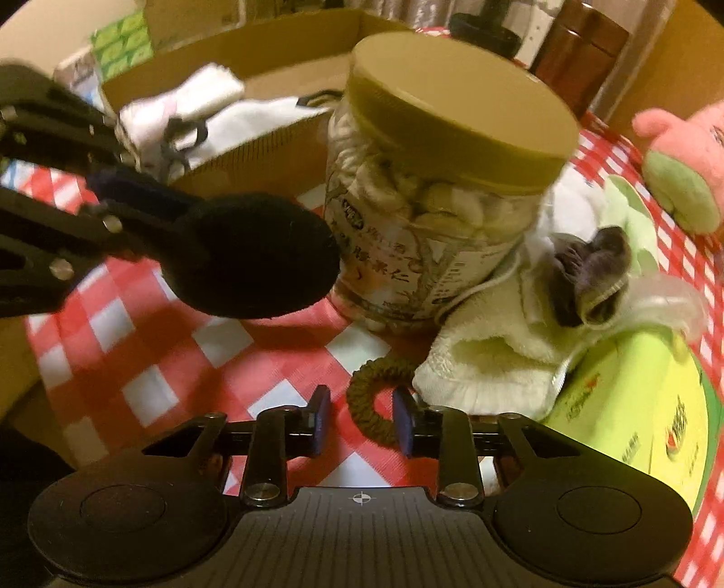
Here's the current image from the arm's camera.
Question: Work out how far the cream sock at (493,367) is from the green tissue pack at (643,407). I need it in inches. Roughly is fine. Number only.
Answer: 3

Question: Need depth of the green tissue pack at (643,407) from the camera. I need it in inches. Roughly is fine. Number only.
Answer: 4

Question: So which is further, pixel (198,579) or the dark grey sock at (588,272)?
Answer: dark grey sock at (588,272)

Question: From where this photo was taken, how far away is the cream sock at (493,367)? I need it in inches. Roughly is fine. Number only.
Answer: 6

Question: Pixel (501,376) and pixel (134,104): which is further from the camera?
Answer: pixel (134,104)

